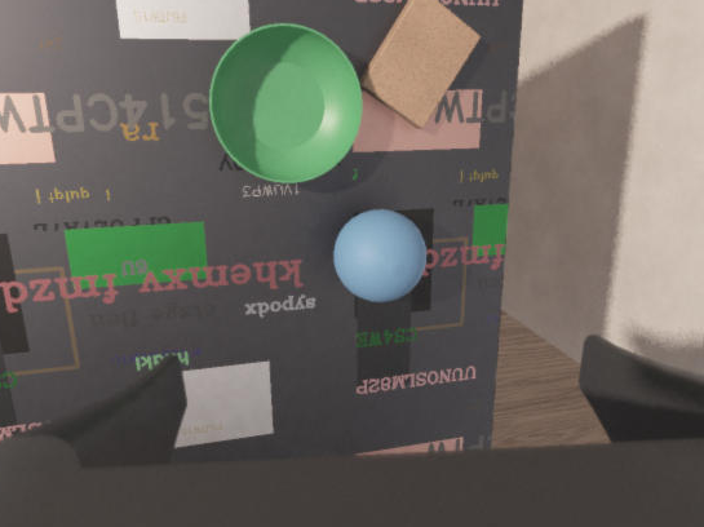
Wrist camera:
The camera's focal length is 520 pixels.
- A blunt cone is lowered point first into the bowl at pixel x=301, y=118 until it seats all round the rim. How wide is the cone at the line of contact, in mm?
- 83 millimeters
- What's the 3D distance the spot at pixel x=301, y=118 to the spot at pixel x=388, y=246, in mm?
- 95 millimeters
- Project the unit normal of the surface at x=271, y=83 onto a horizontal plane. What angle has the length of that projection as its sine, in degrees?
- 0°
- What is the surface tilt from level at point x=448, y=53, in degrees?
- 0°
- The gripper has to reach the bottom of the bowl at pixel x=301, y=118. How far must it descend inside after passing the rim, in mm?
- 22 millimeters
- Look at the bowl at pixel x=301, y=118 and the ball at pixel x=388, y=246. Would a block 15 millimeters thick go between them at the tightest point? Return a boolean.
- True
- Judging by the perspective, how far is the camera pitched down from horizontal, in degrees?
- 68°
